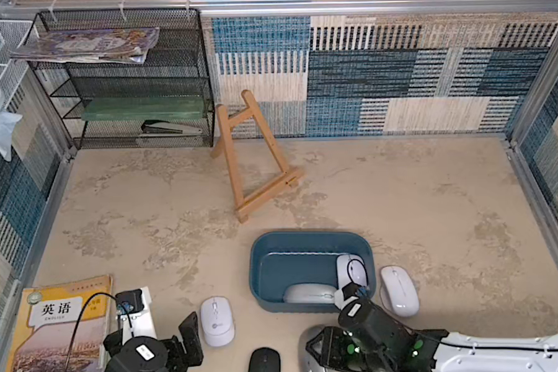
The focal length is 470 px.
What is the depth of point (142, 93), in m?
1.114
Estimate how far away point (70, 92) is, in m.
1.125
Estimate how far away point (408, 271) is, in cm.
97.9
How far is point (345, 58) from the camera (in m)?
1.088
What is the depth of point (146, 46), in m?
0.868
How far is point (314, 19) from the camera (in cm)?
100.3
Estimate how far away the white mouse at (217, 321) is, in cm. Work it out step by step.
Opposite edges: (217, 294), (217, 348)
Real size ~ 10.0 cm
Size in the image = 348 - 294 = 54 px
Distance = focal length * real size / size in the image = 470 * 10.0 / 54 = 87.0 cm
